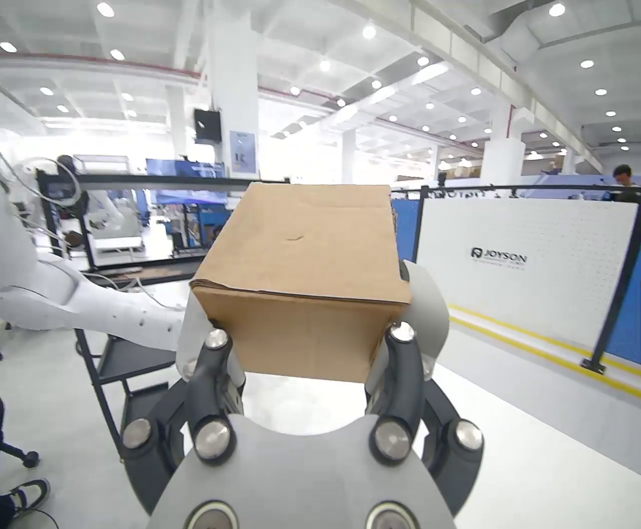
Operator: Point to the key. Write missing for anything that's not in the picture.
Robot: missing
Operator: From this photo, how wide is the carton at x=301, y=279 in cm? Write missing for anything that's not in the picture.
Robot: 7.8 centimetres
